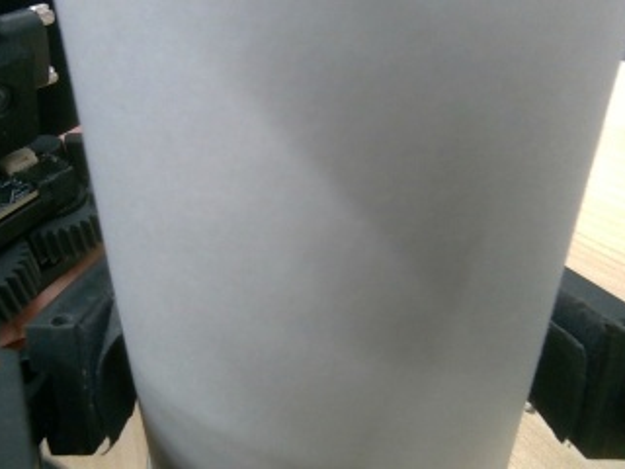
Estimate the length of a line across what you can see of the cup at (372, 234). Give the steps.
Physical size: about 5.9 cm
Edge pixels: (104, 234), (571, 234)
Size in pixels = 571 - 104 = 467 px
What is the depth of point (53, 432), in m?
0.07
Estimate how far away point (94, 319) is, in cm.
6.8
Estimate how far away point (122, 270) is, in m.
0.06
